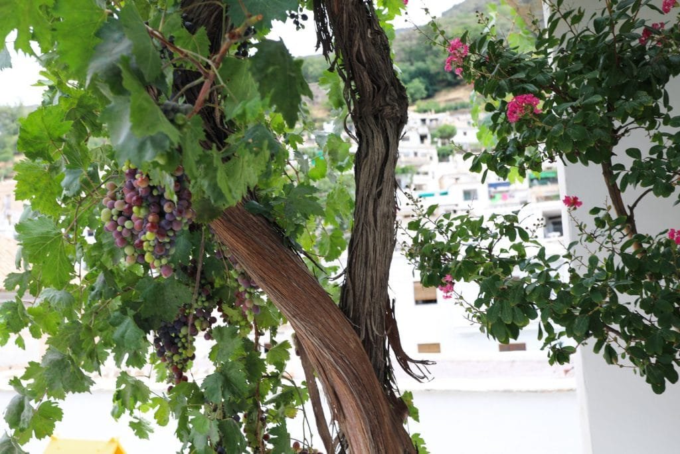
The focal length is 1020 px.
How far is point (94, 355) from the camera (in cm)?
164.3
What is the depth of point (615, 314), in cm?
191.8
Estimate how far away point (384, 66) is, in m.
1.700
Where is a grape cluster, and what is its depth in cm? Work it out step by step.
Position in the image: (146, 218)
Edges: (131, 165), (164, 276)
Span in the image = √((164 - 131)² + (276 - 165)²) = 116 px
Physical span ≈ 16.4 cm
Depth = focal length × physical span / span in the image = 1020 × 16.4 / 116 = 144.2 cm
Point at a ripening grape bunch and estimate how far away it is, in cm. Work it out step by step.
Position in the image: (186, 331)
Edges: (170, 379), (208, 282)
Span in the image = √((208 - 170)² + (379 - 282)²) = 104 px
Physical span ≈ 18.2 cm
Depth = focal length × physical span / span in the image = 1020 × 18.2 / 104 = 178.5 cm
